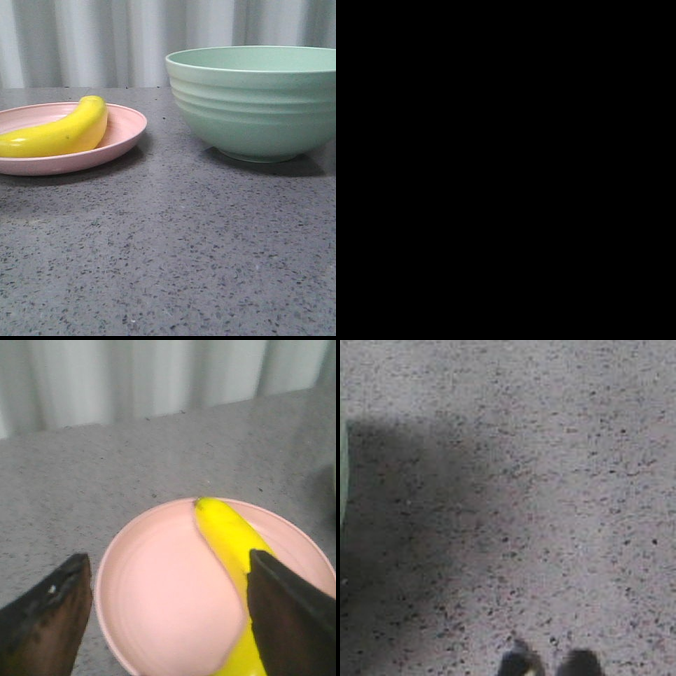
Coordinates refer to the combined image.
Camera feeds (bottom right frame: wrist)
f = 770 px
(1) How much distance separates the camera from point (374, 444)?
A: 184 cm B: 40 cm C: 86 cm
Solution: B
(2) Which is closest to the camera between point (649, 607) and point (466, 508)?
A: point (466, 508) B: point (649, 607)
Solution: B
(3) Estimate the camera's range to point (533, 665).
A: 20 cm B: 11 cm
Solution: B
